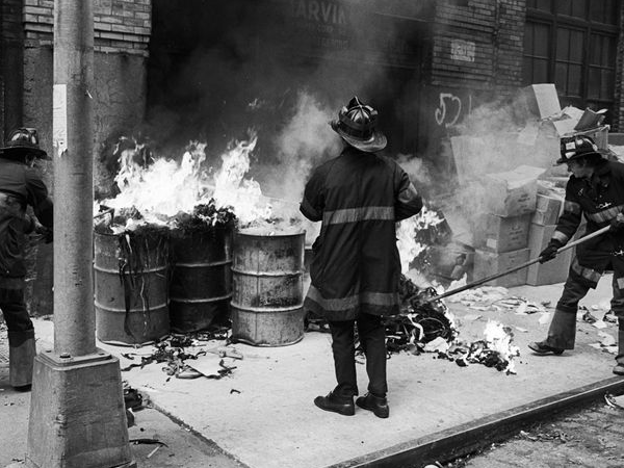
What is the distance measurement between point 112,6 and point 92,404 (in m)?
5.09

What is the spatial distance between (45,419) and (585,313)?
6.69 m

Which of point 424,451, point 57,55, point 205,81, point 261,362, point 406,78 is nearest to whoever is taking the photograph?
point 57,55

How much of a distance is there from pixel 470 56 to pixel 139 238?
696 cm

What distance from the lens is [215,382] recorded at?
5.81m

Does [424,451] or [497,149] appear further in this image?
[497,149]

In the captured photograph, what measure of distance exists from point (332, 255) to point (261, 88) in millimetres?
4610

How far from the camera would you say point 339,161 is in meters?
5.22

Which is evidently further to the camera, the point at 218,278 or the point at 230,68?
the point at 230,68

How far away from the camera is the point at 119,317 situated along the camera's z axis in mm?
6658

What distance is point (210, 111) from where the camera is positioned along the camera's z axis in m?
8.75

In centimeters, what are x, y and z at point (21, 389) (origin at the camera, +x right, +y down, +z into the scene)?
(-219, 117, 541)

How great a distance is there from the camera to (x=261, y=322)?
6826 millimetres

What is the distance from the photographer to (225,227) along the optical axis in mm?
7039

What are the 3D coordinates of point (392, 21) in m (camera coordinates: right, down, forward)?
(1.17, -3.08, 10.57)

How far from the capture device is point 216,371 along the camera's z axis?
5982 mm

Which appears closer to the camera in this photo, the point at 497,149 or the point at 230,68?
the point at 230,68

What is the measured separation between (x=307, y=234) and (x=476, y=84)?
462cm

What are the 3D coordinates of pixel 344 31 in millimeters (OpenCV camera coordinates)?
(451, -2797, 10074)

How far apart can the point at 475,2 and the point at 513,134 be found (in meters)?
2.15

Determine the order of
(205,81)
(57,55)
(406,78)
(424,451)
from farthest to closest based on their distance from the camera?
(406,78)
(205,81)
(424,451)
(57,55)

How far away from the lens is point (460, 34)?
11283 millimetres

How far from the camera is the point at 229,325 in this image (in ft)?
23.8
